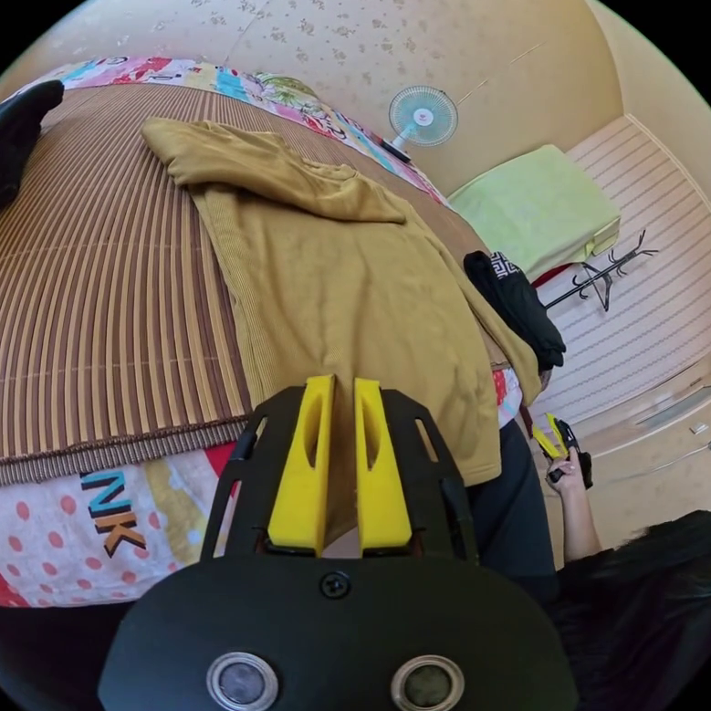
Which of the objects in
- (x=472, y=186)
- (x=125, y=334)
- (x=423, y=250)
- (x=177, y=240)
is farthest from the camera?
(x=472, y=186)

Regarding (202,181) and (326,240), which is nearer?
(202,181)

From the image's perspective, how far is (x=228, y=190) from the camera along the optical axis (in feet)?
0.824

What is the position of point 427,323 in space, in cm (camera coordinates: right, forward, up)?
(10.6, 37.3, 4.8)

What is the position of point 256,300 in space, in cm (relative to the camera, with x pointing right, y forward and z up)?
(-8.2, 20.5, 4.7)

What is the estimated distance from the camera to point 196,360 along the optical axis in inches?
6.14

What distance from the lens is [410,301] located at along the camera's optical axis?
1.241 ft

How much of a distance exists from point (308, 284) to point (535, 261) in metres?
2.420

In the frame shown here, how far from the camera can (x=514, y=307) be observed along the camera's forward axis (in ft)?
2.317

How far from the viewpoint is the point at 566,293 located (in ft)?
6.584

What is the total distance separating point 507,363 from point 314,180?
57.0cm

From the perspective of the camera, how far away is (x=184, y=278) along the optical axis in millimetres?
178

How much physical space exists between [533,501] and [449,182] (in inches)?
108.25

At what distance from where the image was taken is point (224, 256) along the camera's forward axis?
0.210m

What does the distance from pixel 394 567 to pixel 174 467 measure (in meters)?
0.140

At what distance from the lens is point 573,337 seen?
6.807 ft

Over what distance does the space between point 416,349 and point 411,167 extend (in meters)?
1.648

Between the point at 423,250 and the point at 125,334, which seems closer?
the point at 125,334

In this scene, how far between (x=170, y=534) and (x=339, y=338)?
21.0 centimetres

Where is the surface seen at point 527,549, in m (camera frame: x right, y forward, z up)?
(0.308, 0.308, -0.328)

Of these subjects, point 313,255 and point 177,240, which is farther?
point 313,255

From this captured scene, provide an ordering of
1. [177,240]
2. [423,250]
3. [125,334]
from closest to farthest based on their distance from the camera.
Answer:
[125,334] < [177,240] < [423,250]

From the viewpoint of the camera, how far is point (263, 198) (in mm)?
296
